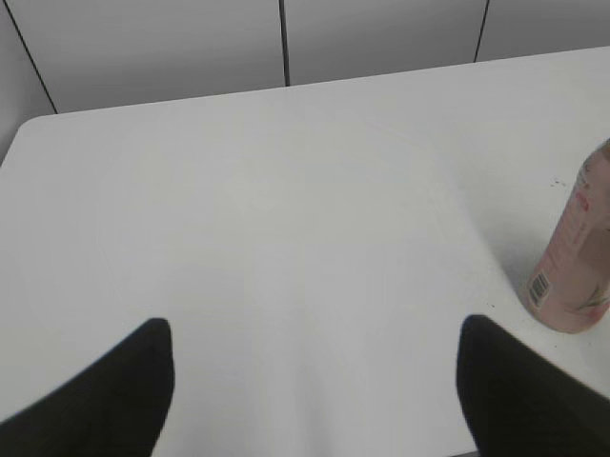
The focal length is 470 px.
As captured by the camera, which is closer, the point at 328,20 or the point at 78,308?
the point at 78,308

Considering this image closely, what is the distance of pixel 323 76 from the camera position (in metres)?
0.74

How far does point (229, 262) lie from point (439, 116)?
329 mm

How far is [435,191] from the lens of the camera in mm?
489

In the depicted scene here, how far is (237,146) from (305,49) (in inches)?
9.42

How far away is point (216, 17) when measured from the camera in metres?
0.66

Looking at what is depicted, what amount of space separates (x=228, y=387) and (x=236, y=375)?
1.0 centimetres

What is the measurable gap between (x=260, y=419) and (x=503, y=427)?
26.2cm

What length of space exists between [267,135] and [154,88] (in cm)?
24.3

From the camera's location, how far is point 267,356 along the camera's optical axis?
14.16 inches

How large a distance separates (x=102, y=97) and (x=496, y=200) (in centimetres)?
56.6

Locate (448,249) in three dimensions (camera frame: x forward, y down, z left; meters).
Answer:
(0.432, 0.034, -0.132)

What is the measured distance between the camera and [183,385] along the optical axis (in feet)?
1.13

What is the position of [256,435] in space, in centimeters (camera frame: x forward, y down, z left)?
(31.8, 15.0, 3.2)

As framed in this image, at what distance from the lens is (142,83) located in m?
0.70

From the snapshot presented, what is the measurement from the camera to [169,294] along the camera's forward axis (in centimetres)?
40.5

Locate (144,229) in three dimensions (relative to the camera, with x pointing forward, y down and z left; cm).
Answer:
(46.1, 1.7, 15.7)

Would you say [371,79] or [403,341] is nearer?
[403,341]

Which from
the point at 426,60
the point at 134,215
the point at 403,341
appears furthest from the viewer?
the point at 426,60

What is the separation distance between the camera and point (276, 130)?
1.895 ft

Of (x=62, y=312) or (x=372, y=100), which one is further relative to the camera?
(x=372, y=100)

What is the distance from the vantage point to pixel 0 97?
0.58m

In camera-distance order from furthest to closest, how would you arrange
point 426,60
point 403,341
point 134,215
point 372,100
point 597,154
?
point 426,60 → point 372,100 → point 134,215 → point 403,341 → point 597,154
